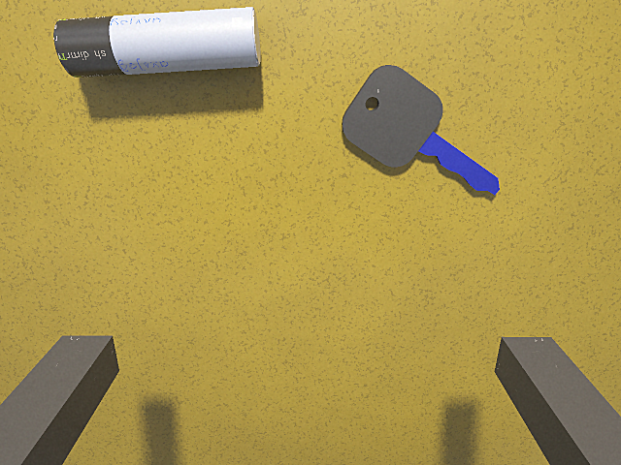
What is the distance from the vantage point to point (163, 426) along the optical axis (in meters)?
0.176

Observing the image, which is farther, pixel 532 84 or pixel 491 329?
pixel 491 329

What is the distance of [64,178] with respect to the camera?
0.444 feet

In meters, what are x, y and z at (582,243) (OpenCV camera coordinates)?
(0.092, 0.004, 0.147)

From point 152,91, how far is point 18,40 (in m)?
0.038

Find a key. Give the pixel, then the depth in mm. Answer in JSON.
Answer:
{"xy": [407, 126], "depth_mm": 127}

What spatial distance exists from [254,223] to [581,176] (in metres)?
0.106

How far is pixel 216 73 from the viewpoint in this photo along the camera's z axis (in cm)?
12.4

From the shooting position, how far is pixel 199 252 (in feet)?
0.479

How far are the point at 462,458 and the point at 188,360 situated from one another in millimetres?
124

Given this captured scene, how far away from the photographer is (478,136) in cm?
13.2

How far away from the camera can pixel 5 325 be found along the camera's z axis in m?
0.156

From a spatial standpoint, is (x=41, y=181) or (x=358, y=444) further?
(x=358, y=444)

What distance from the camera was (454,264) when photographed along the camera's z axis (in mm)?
149

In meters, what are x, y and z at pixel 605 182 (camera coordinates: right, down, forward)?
(0.095, -0.016, 0.138)

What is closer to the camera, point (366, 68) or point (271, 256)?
point (366, 68)

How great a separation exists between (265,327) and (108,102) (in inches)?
3.56

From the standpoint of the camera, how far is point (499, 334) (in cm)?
16.1

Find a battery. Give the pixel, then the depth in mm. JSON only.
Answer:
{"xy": [158, 42], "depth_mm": 107}
